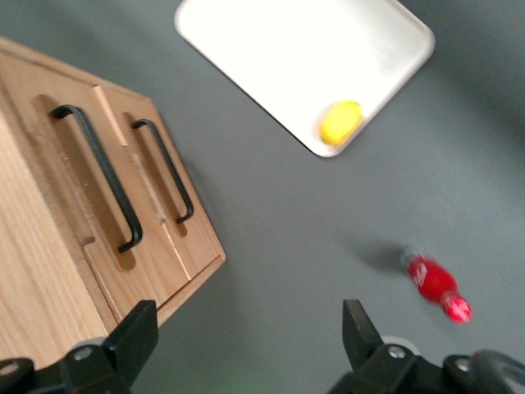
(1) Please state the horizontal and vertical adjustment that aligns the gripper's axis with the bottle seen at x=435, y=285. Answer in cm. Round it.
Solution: In the gripper frame, pointing the fingers straight at the bottle seen at x=435, y=285 calls for a shift of 24 cm right and 10 cm down.
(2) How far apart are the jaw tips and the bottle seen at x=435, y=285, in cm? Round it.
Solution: The fingertips are 37 cm from the bottle seen at x=435, y=285.
